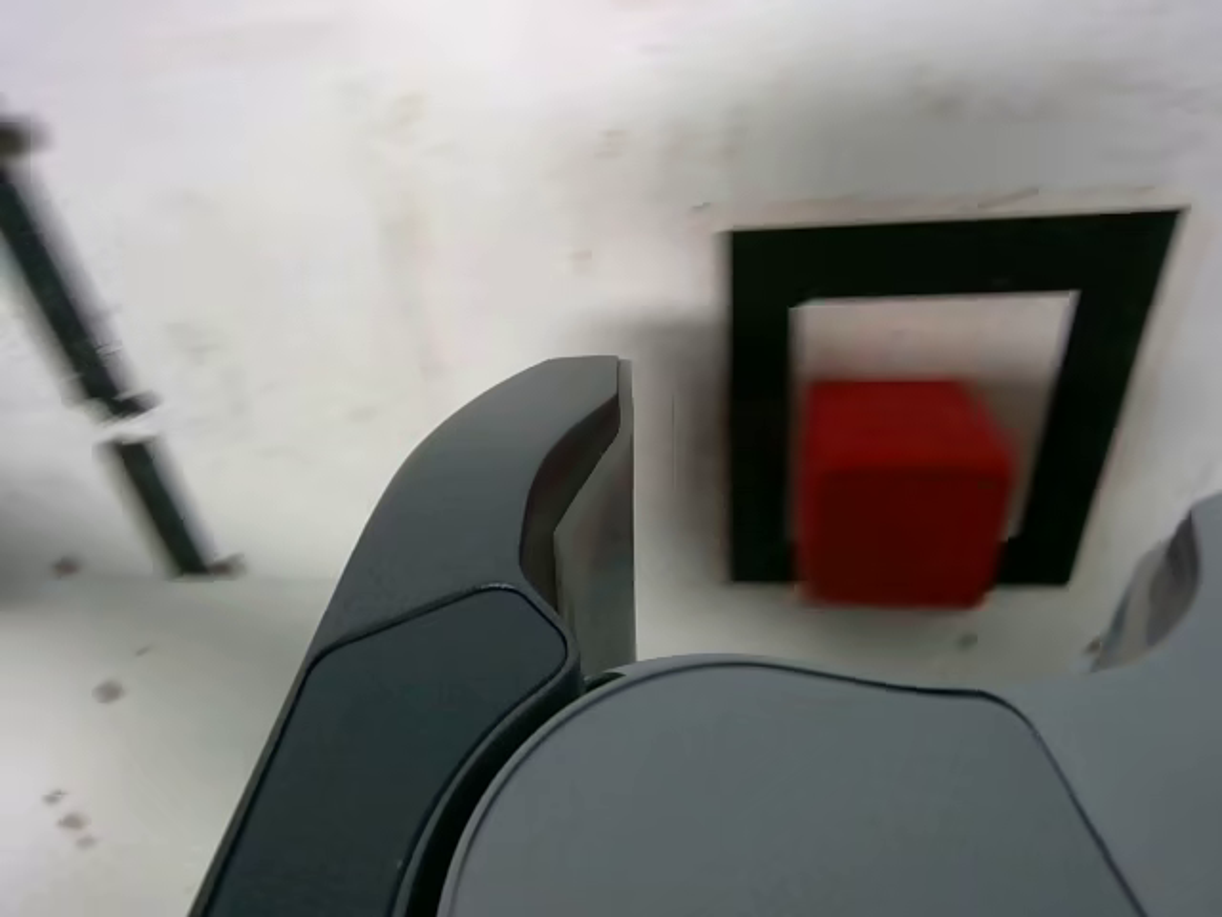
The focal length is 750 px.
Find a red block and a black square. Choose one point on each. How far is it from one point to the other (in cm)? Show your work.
Red block: pixel (905, 482), depth ≈ 15.2 cm
Black square: pixel (1104, 256), depth ≈ 15.7 cm
Offset in the image plane ≈ 6.5 cm
Depth offset = 15.7 - 15.2 = 0.5 cm
Distance = sqrt(offset in the image plane^2 + depth offset^2) = sqrt(6.5^2 + 0.5^2) = 6.5 cm
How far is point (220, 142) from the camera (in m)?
0.170
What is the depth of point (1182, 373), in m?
0.168
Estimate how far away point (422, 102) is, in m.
0.159
